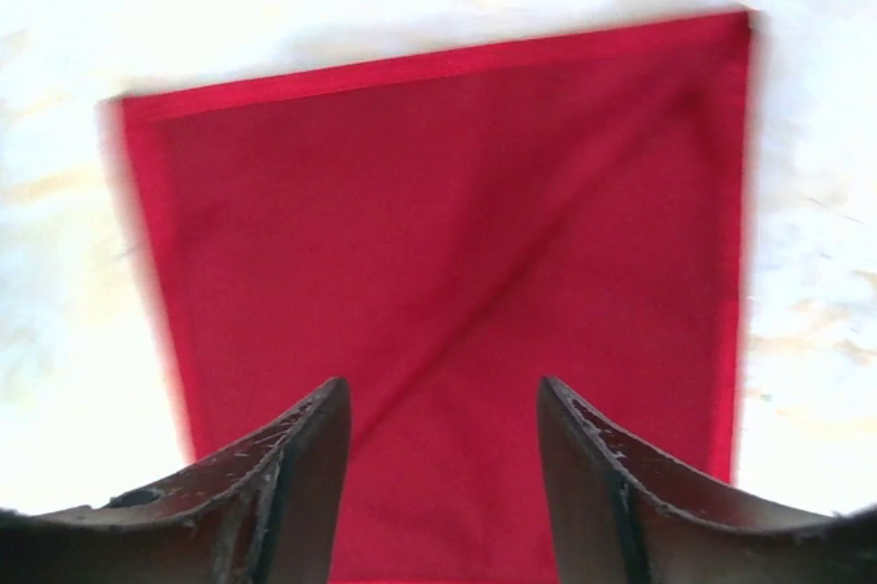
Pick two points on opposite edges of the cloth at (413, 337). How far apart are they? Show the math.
Physical span ≈ 24.1 cm
Opposite edges: (179, 371), (739, 291)
Span in pixels = √((739 − 179)² + (371 − 291)²) = 566 px
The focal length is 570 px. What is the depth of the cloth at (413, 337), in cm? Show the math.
Distance = focal length × physical span / span in pixels = 570 × 24.1 / 566 = 24.3 cm
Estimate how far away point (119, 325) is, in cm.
25.6
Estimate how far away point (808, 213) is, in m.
0.205
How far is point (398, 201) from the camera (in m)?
0.222
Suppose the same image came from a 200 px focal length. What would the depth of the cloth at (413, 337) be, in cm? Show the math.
Distance = focal length × physical span / span in pixels = 200 × 24.1 / 566 = 8.5 cm
